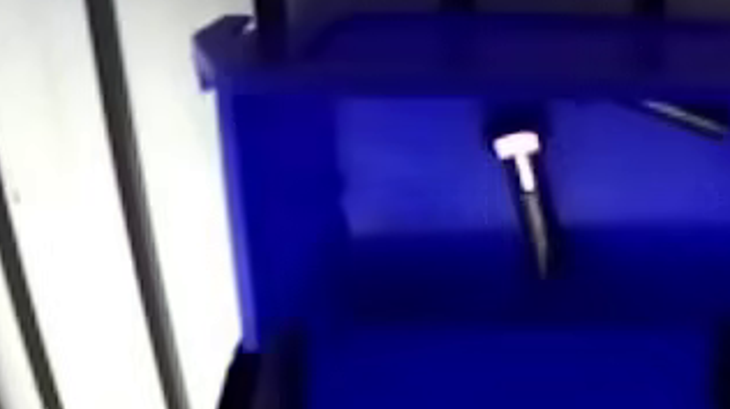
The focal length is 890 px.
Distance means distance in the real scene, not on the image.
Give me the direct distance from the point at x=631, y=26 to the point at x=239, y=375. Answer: It's about 12.6cm.
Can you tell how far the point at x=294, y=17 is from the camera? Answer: 23.3cm.
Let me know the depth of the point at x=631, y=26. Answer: 20.7cm or so.
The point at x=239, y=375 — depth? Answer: The point at x=239, y=375 sits about 15.2cm away.
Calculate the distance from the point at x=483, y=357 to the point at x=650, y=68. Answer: 10.2cm
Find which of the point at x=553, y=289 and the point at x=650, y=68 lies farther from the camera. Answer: the point at x=553, y=289
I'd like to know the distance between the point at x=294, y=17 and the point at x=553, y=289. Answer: My estimate is 10.5cm.
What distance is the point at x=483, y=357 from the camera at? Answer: I'd say 23.7cm.
